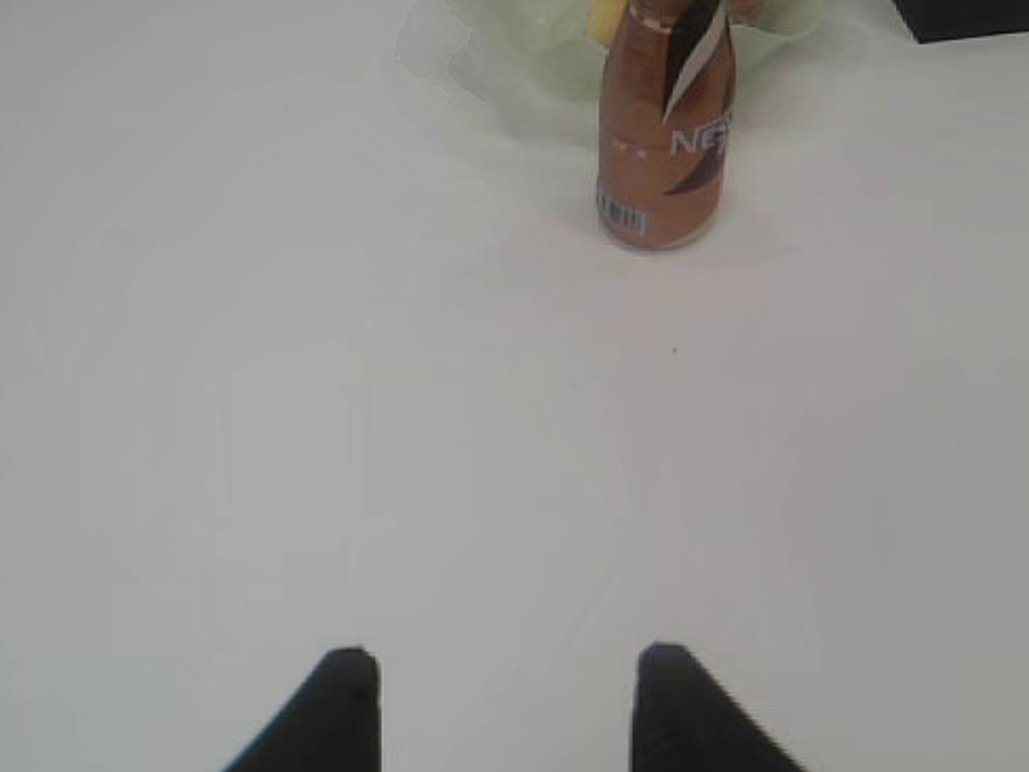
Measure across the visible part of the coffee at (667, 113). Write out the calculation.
Real size ≈ 5.4 cm
Edge pixels: (599, 111), (728, 115)
Size in pixels = √((728 - 599)² + (115 - 111)²) = 129 px
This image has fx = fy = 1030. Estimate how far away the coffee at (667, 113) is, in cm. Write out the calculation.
Depth = focal length × real size / size in pixels = 1030 × 5.4 / 129 = 43.1 cm
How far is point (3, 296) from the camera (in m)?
0.493
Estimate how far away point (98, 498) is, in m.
0.419
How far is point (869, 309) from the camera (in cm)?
45.4
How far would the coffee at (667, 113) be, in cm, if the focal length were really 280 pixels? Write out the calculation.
Depth = focal length × real size / size in pixels = 280 × 5.4 / 129 = 11.7 cm
